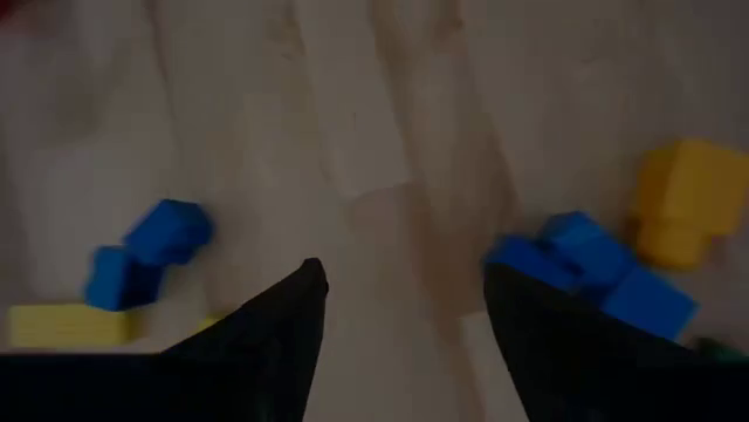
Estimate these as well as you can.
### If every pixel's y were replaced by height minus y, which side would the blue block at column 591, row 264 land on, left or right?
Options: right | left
right

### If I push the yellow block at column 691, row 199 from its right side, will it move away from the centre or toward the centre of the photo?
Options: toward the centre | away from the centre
toward the centre

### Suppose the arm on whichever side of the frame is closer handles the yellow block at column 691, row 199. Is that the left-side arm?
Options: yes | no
no

